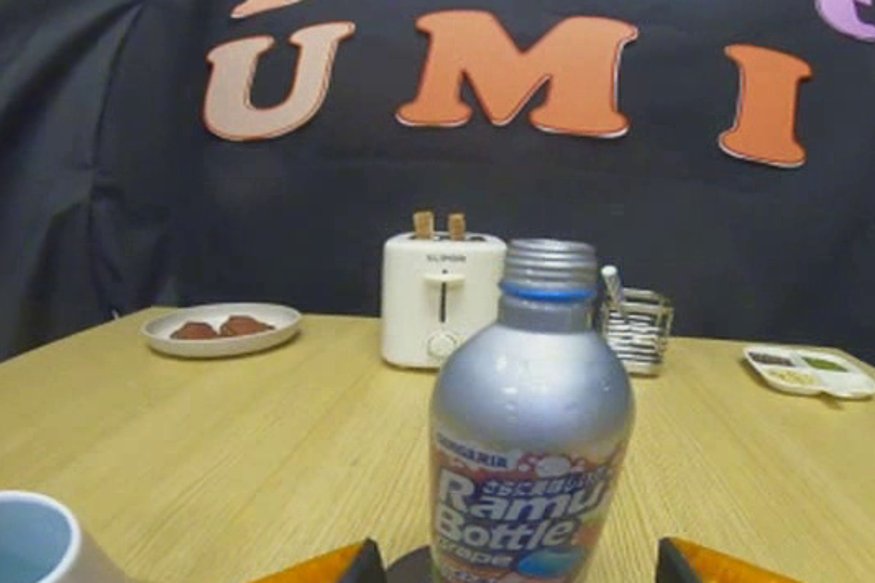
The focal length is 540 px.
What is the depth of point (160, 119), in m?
0.597
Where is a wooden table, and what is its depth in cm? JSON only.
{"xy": [838, 496], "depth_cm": 31.1}
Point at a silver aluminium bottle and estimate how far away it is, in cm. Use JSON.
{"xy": [532, 449], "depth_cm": 14.3}
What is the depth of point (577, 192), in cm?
69.4
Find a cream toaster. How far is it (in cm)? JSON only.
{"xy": [439, 299], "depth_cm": 49.4}
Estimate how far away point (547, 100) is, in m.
0.642
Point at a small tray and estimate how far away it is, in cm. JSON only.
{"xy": [808, 373], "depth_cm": 53.0}
